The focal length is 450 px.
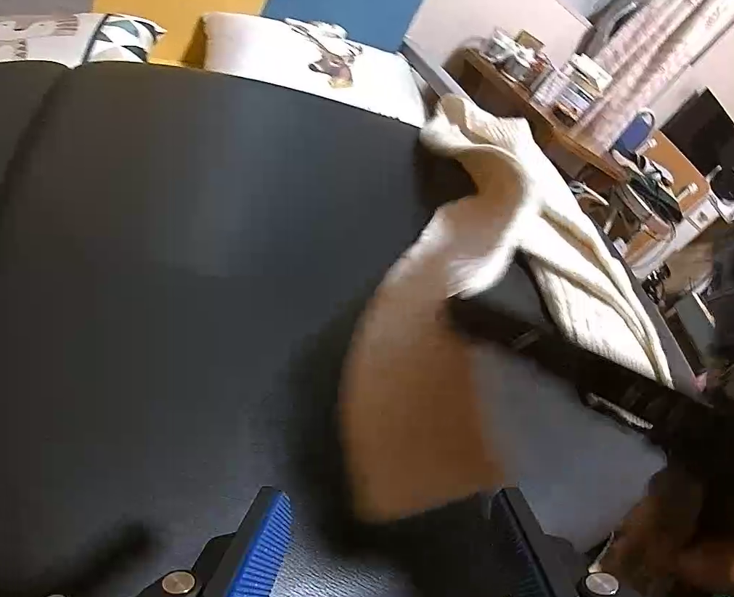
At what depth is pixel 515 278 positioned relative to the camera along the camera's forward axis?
428 mm

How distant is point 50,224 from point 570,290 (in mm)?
458

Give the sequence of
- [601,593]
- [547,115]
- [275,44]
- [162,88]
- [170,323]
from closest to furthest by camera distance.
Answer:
[601,593]
[170,323]
[162,88]
[275,44]
[547,115]

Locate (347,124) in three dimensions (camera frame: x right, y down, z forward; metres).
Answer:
(-0.024, -0.204, 0.490)

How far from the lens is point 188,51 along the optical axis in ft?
2.73

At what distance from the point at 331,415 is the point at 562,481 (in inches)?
7.14

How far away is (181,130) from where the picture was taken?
13.63 inches

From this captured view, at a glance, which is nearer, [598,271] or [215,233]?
[215,233]

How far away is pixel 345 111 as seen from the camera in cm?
51.4

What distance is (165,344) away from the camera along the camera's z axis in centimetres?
21.7

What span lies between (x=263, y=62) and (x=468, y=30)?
920mm

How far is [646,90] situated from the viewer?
1.42m

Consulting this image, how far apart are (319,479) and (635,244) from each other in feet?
7.42

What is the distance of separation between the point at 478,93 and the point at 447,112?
3.329 feet

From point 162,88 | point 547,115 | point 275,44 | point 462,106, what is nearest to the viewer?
point 162,88

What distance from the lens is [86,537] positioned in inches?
5.45

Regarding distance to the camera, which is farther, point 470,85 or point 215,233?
point 470,85

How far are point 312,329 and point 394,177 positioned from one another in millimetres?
238

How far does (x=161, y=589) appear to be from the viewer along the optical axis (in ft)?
0.21

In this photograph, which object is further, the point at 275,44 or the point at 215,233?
the point at 275,44

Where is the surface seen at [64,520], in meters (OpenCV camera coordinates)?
(-0.130, 0.086, 0.138)

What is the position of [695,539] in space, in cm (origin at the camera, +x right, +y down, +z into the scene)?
(13.7, 9.3, 12.6)

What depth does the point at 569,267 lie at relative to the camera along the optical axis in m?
0.44
